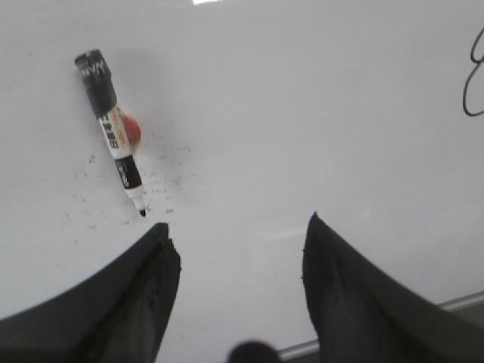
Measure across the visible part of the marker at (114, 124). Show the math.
Physical size ≈ 12.3 cm
Edges: (87, 52), (144, 202)
Size in the image = √((144 - 87)² + (202 - 52)²) = 160 px
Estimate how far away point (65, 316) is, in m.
0.068
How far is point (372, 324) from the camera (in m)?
0.075
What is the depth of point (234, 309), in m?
0.395
